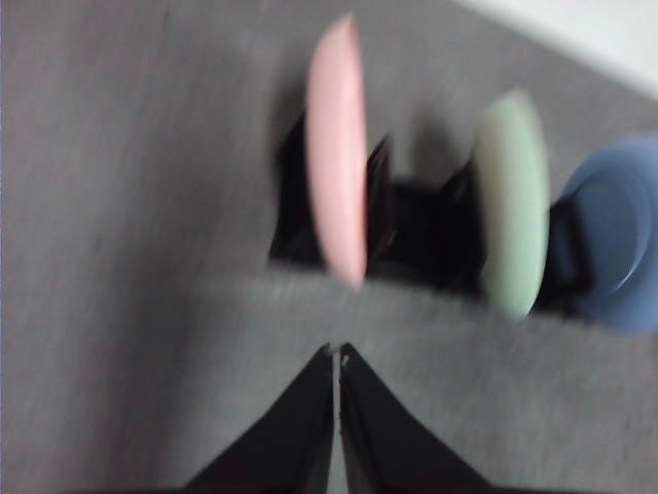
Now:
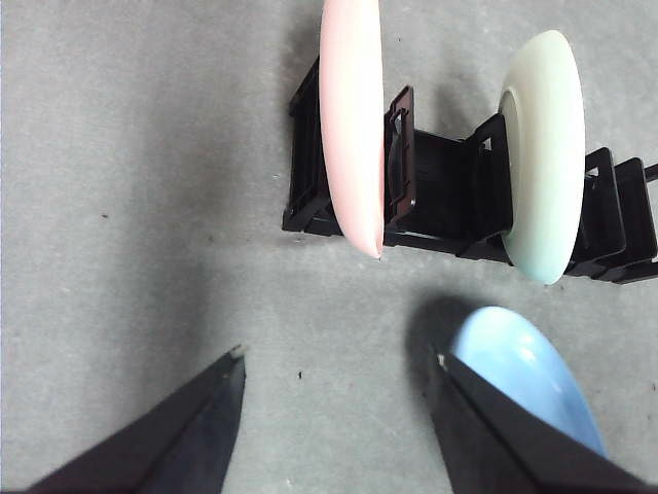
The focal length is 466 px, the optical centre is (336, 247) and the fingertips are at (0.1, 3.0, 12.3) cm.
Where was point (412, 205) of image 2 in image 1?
[392, 243]
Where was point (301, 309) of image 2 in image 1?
[286, 334]
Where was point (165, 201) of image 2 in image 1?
[157, 230]
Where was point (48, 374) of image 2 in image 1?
[35, 385]
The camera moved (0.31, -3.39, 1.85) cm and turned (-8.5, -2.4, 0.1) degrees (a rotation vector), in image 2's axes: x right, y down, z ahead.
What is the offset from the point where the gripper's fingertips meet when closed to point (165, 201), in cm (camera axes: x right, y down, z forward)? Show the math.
In image 1: (157, 230)
Lens distortion: small
Without the rotation = (157, 230) rotated by (8.5, 2.4, -0.1) degrees = (176, 161)
Shift in y = 161 − 201 = -40 px
Pixels from centre = 161 − 247 = -86 px
Depth = (focal length × move down − pixels from centre × move ahead) / shift = (466 × (-3.39) − (-86) × 1.85) / (-40) = (-1579.74 − (-159.1)) / (-40) = -1420.64 / (-40) = 35.5 cm
Right of the camera = (x − centre x) × depth / focal length = (165 − 336) × 35.5 / 466 = -13.0 cm
Down from the camera = (y − centre y) × depth / focal length = (201 − 247) × 35.5 / 466 = -3.5 cm
Offset = (right, down, depth) − fingertips = (-13.0, -3.5, 35.5) − (0.1, 3.0, 12.3) = (-13.1, -6.5, 23.2) cm
Between the fingers? no
